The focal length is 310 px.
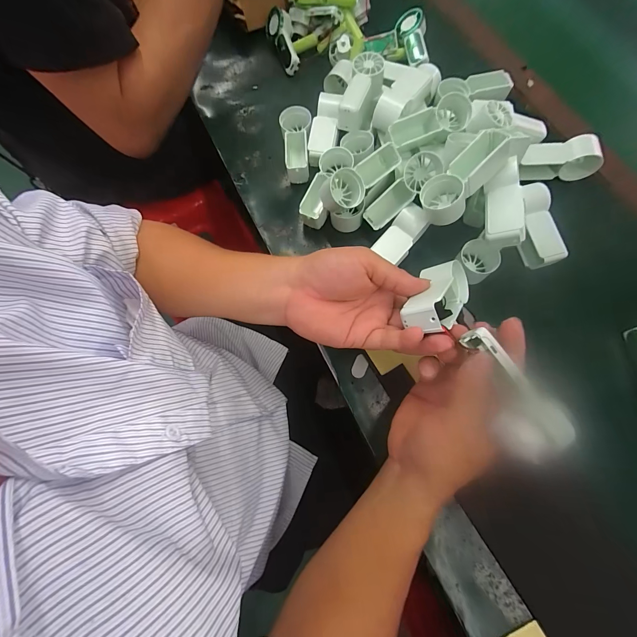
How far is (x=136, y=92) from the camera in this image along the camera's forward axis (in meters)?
0.346

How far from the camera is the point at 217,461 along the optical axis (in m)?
0.289

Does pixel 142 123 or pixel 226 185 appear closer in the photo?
pixel 142 123

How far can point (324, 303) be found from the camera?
0.250 meters

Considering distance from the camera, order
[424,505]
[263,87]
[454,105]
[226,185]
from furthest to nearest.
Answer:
[226,185] > [263,87] > [454,105] > [424,505]

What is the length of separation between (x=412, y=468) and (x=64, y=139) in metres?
0.718

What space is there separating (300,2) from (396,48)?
145mm

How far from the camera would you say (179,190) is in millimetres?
686

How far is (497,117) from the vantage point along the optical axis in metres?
0.342

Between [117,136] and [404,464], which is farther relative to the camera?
[117,136]

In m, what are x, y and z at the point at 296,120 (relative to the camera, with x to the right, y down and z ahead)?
(-0.028, -0.254, 0.398)

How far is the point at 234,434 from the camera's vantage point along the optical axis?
31.3 cm

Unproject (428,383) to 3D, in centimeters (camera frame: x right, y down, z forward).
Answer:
(9.7, 5.7, 27.3)

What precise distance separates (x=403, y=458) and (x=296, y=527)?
0.263 metres

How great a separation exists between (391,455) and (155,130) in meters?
0.455

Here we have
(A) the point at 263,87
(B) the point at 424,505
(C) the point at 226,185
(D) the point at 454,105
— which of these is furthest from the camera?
(C) the point at 226,185

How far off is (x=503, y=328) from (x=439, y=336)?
4.7 cm

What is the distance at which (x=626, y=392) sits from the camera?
322mm

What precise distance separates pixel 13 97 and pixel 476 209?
0.639m

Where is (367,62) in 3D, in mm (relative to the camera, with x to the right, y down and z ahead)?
(59, -308, 374)

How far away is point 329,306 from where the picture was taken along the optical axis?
0.826 ft

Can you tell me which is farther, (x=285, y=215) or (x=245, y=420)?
(x=285, y=215)

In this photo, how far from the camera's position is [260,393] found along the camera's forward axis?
37.4 centimetres
